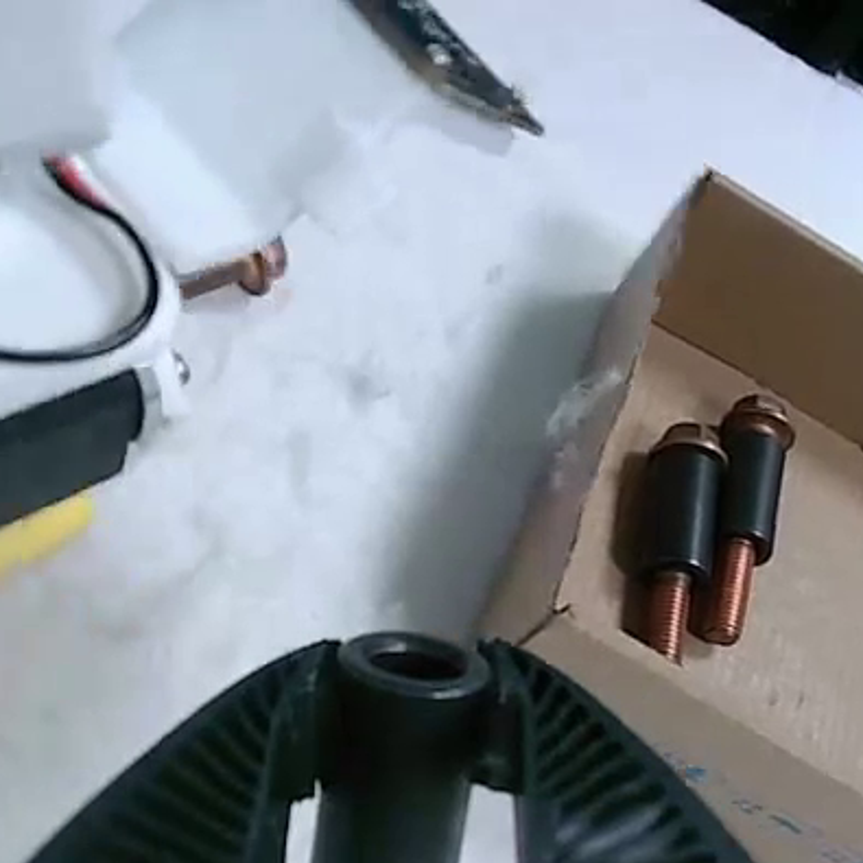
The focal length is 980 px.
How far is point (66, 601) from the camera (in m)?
0.199
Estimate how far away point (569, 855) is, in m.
0.093
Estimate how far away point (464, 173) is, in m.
0.301
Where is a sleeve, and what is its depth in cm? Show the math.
Pixel: (389, 820)
Opposite edges: (322, 777), (466, 811)
Span in the image = sqrt((466 - 322)^2 + (811 - 777)^2) = 148 px
Real span: about 1.9 cm
Distance = focal length * real span / span in the image = 980 * 1.9 / 148 = 12.6 cm
